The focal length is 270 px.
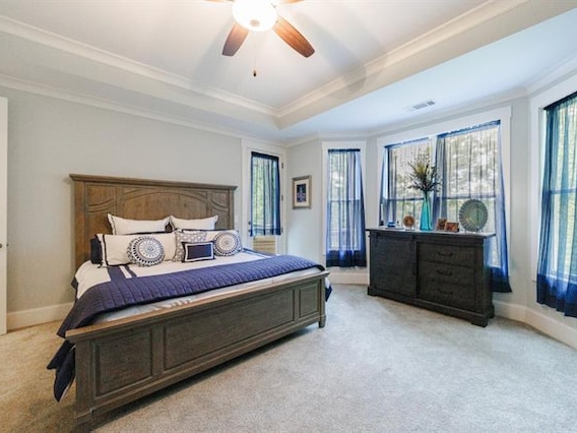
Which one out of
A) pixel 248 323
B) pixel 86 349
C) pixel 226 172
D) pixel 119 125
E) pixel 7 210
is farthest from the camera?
pixel 226 172

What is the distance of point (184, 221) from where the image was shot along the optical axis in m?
3.53

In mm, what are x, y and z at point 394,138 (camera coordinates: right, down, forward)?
(1610, -1184, 4217)

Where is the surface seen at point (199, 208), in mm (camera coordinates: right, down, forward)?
(-1311, -111, 3968)

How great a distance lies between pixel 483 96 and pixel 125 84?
13.2ft

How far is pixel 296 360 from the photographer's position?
7.39 ft

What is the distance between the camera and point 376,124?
4208 millimetres

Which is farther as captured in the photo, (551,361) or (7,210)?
(7,210)

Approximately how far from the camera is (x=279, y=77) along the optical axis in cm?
324

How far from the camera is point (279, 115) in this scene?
4302 mm

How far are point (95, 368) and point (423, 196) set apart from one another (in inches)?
156

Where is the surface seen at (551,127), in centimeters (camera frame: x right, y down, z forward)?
(258, -88, 278)

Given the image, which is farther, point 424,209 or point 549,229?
point 424,209

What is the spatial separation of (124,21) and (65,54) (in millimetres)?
801

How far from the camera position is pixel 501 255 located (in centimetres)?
320

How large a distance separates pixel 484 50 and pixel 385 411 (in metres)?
2.83

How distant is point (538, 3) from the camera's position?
198cm

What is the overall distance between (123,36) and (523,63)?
3647 millimetres

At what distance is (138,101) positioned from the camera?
3.22 meters

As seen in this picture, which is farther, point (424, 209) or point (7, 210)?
point (424, 209)

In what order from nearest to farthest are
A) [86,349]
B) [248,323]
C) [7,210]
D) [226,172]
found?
1. [86,349]
2. [248,323]
3. [7,210]
4. [226,172]

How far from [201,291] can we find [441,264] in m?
2.75

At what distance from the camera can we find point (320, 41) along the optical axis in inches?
101
